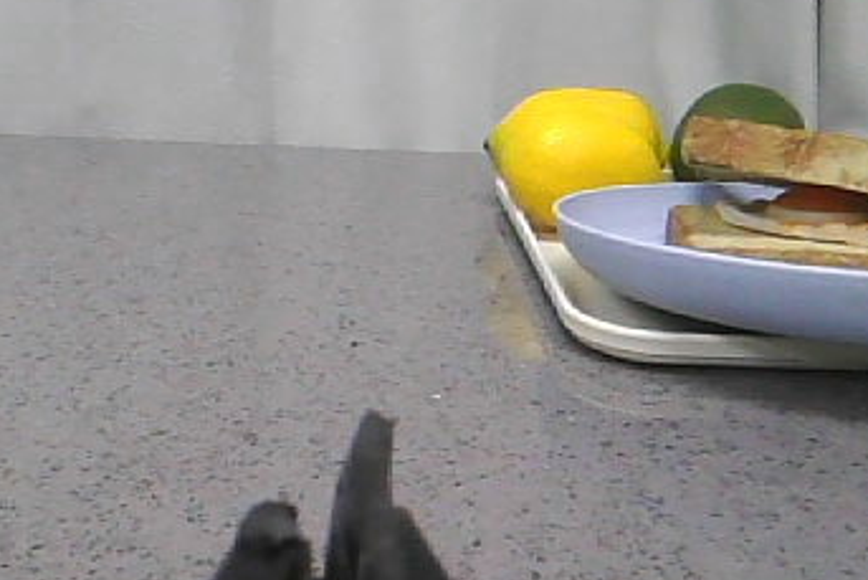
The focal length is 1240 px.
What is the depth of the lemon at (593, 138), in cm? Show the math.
Real size ~ 8.3 cm
Edges: (504, 180), (651, 112)
Size in pixels = sqrt((651 - 504)**2 + (180 - 112)**2) = 162 px
Distance from the camera = focal length * real size / size in pixels = 1240 * 8.3 / 162 = 63.5 cm
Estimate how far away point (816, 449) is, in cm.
39.0
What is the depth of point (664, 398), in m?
0.42
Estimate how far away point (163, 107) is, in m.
0.77
